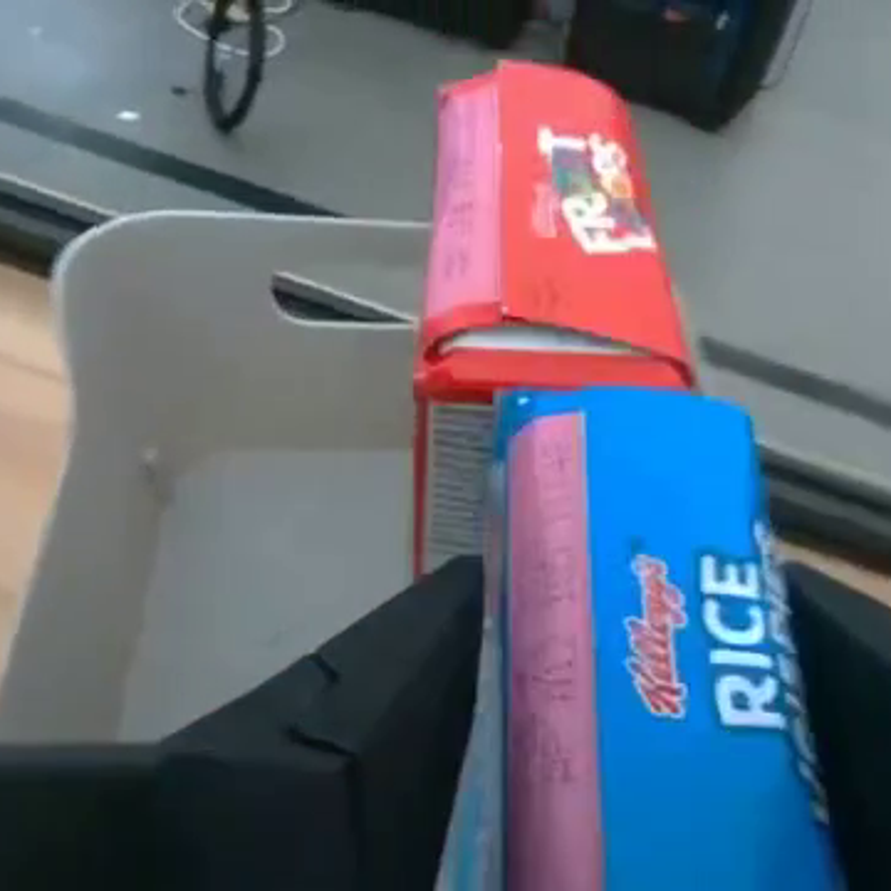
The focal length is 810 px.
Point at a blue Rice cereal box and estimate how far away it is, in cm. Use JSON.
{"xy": [662, 775], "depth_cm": 7.6}
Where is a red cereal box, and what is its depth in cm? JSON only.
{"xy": [553, 318], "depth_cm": 11.4}
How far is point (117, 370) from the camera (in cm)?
20.4
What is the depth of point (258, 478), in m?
0.233
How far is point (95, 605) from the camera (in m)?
0.192
